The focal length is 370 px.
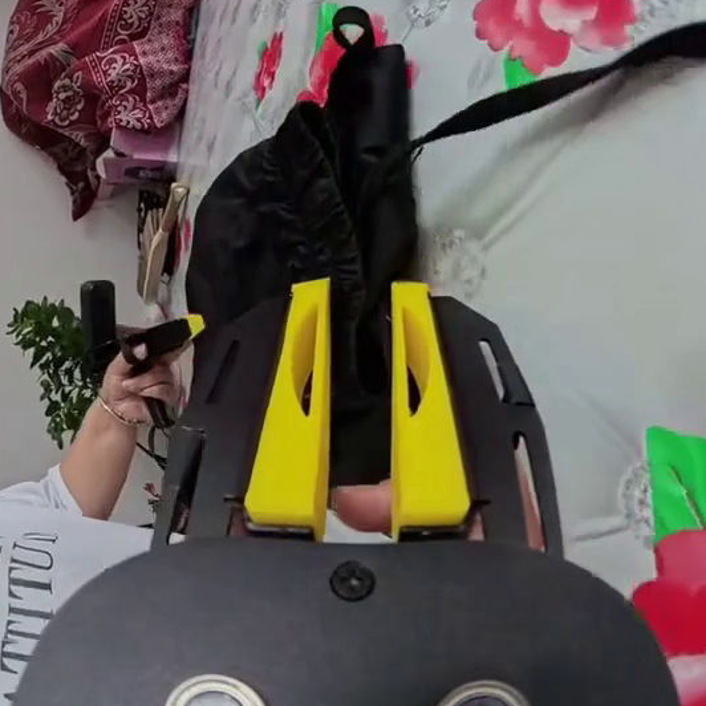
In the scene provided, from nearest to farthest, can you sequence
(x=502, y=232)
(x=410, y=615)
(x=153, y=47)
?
(x=410, y=615) → (x=502, y=232) → (x=153, y=47)

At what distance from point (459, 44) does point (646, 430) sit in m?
0.162

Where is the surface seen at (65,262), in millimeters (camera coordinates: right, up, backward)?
(-1016, 286, -1059)

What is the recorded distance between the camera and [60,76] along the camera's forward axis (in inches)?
23.68

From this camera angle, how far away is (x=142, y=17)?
601 mm

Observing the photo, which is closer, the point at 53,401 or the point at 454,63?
the point at 454,63

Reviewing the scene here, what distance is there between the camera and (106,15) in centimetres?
55.7

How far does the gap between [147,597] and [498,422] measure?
0.072 m

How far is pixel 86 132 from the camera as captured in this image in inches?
29.86

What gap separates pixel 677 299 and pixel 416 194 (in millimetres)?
117

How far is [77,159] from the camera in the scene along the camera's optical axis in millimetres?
938

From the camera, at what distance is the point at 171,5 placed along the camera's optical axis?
62.6 centimetres

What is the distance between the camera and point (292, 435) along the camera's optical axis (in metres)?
0.076

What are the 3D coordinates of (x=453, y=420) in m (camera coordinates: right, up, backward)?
(0.021, -0.015, -0.078)

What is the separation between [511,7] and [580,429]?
0.513 ft

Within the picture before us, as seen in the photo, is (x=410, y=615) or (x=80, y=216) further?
(x=80, y=216)

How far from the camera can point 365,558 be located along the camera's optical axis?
0.053m

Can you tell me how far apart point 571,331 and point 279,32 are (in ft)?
1.219

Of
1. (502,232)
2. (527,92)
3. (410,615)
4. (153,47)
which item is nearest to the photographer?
(410,615)

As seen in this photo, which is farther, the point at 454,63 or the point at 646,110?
the point at 454,63

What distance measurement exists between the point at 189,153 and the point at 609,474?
0.862 metres

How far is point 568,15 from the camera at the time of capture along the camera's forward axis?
80 millimetres

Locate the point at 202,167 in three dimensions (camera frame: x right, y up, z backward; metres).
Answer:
(-0.264, 0.315, -0.564)
